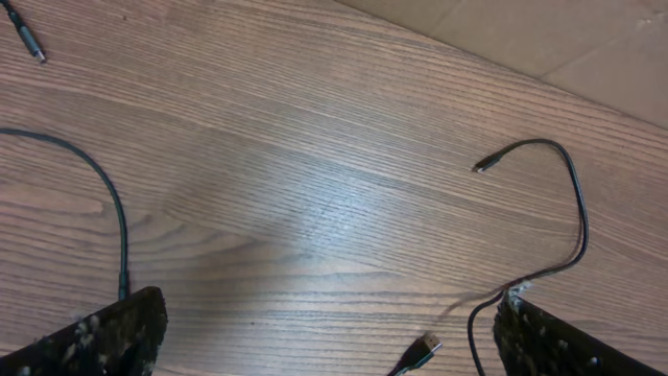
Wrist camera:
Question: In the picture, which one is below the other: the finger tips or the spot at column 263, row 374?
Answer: the spot at column 263, row 374

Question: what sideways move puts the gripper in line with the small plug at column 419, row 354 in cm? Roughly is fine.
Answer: 8 to the right

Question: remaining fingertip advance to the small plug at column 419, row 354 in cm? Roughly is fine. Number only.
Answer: 16

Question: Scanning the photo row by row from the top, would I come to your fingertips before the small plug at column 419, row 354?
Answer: yes

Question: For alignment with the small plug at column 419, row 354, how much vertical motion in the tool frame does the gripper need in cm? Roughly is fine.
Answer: 22 down

